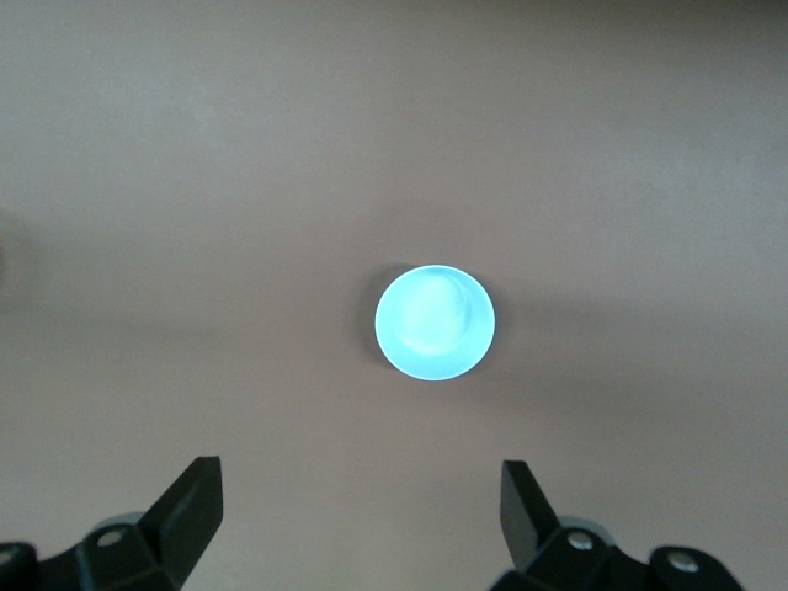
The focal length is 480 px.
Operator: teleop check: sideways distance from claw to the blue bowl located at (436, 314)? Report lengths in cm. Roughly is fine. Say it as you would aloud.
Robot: right six centimetres
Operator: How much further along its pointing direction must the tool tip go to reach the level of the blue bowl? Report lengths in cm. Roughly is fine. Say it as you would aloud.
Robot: thirty-six centimetres
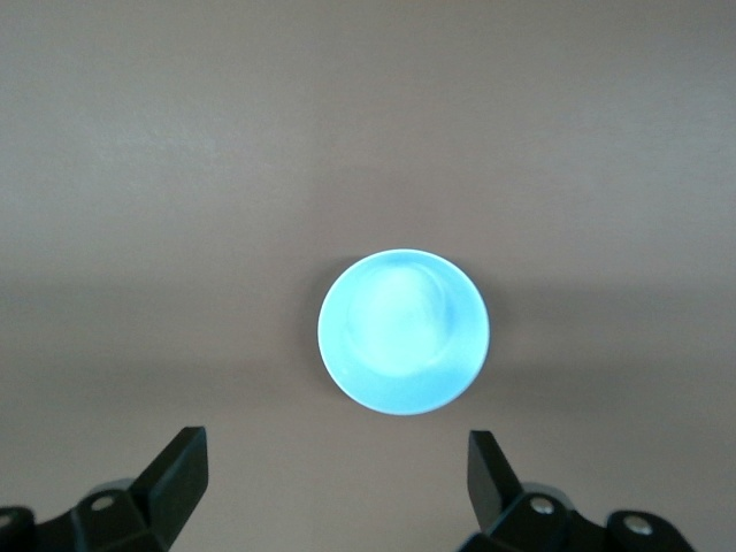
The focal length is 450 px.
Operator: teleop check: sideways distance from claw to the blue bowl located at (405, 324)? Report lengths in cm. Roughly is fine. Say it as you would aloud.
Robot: right four centimetres
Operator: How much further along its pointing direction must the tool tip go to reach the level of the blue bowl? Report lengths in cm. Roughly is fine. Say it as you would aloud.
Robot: nineteen centimetres
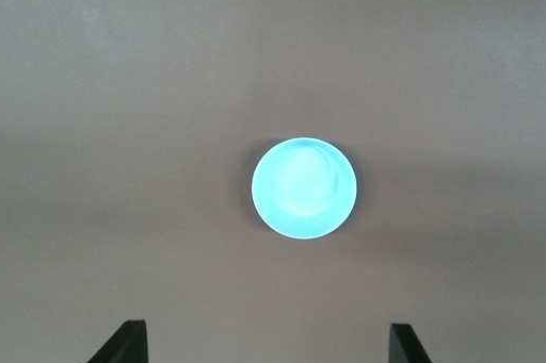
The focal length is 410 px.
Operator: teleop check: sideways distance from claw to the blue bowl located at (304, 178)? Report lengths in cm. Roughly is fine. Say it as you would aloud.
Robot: right two centimetres
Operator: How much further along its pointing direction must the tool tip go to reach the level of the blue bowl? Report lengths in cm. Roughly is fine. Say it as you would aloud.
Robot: thirty-five centimetres
